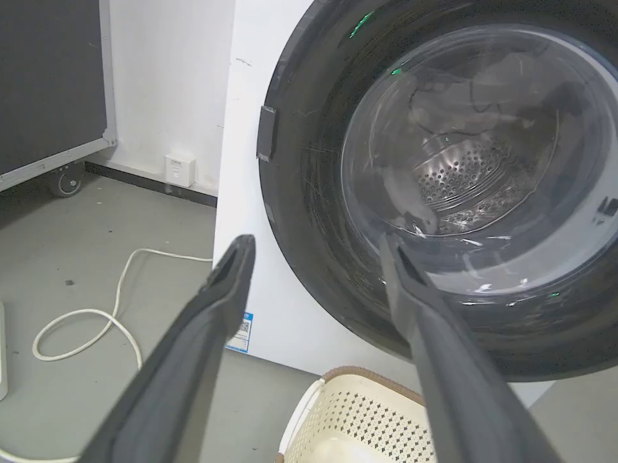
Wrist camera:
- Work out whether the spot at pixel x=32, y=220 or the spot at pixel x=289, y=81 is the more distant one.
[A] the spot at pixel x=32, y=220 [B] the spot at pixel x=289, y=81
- A
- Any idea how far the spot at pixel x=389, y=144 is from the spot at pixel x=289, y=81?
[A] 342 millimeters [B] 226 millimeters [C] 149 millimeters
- C
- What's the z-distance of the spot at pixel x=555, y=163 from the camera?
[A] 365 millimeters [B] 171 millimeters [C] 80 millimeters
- A
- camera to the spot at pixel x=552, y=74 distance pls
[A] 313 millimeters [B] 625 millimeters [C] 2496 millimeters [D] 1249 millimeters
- A
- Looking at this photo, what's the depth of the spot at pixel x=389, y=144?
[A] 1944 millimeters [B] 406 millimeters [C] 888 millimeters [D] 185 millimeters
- B
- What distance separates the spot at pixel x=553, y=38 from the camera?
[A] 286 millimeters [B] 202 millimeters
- A
